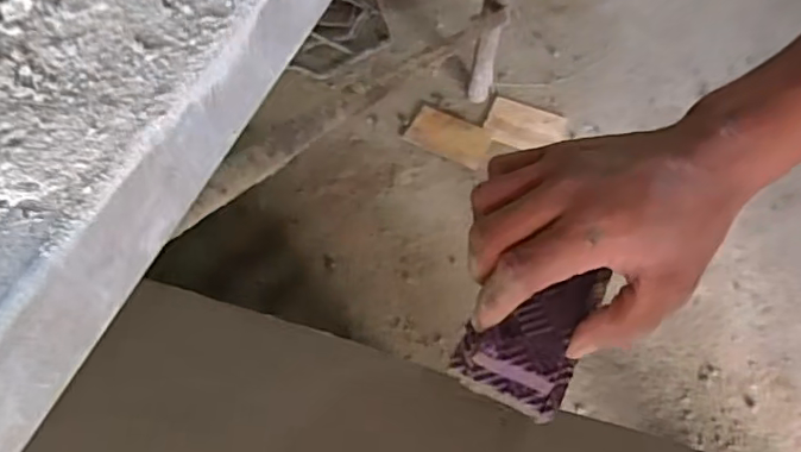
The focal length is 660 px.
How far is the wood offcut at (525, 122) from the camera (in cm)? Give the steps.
Edge pixels: (487, 112), (567, 138)
Physical size ≈ 17.3 cm
Size in pixels = sqrt((567 - 487)^2 + (138 - 112)^2) = 84 px
Depth = focal length * physical size / size in pixels = 660 * 17.3 / 84 = 135.9 cm
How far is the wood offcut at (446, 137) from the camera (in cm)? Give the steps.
Edge pixels: (408, 126), (487, 160)
Physical size ≈ 17.4 cm
Size in pixels = sqrt((487 - 408)^2 + (160 - 126)^2) = 86 px
Depth = focal length * physical size / size in pixels = 660 * 17.4 / 86 = 133.5 cm
